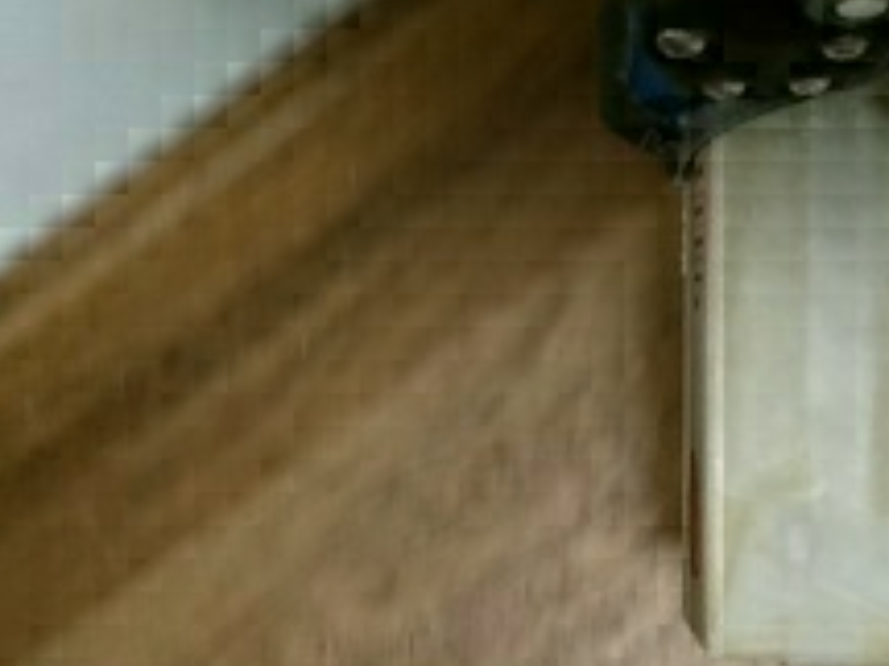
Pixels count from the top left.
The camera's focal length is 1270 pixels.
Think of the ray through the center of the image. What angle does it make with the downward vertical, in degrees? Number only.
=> 15
